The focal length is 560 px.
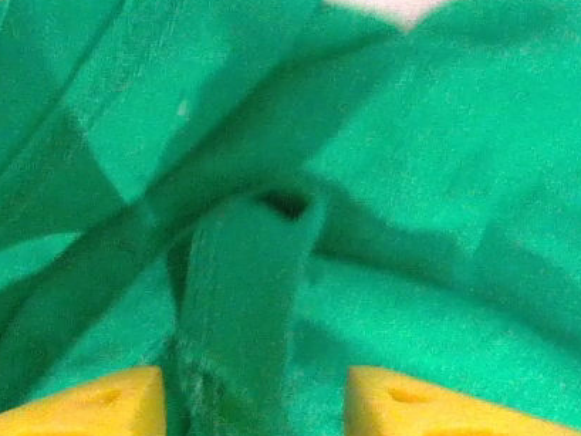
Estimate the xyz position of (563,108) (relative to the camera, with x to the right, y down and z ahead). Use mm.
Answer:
(65, -26, 136)

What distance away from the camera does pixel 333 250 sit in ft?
0.417

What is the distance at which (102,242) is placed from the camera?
114 millimetres

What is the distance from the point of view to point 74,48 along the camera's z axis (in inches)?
4.23

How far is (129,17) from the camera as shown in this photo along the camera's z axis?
0.360 ft

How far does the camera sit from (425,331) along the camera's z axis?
0.131 m

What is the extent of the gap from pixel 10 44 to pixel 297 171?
2.48 inches

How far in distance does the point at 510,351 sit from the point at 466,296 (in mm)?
17

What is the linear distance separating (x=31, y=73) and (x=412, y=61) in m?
0.079

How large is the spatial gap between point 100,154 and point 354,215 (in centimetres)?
5.6

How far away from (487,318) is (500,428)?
0.066 metres

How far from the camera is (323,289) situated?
4.84 inches

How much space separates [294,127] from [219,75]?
0.019m

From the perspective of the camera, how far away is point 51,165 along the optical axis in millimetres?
108

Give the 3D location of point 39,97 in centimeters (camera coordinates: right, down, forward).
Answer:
(-5.0, -2.4, 10.6)

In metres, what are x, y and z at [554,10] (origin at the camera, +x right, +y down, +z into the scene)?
(0.062, -0.049, 0.133)

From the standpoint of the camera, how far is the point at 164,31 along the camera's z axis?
0.368ft

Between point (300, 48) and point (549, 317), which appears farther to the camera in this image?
point (549, 317)

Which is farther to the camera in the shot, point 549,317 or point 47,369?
point 549,317

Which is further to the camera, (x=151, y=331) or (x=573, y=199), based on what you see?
(x=573, y=199)

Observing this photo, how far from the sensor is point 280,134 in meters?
0.117
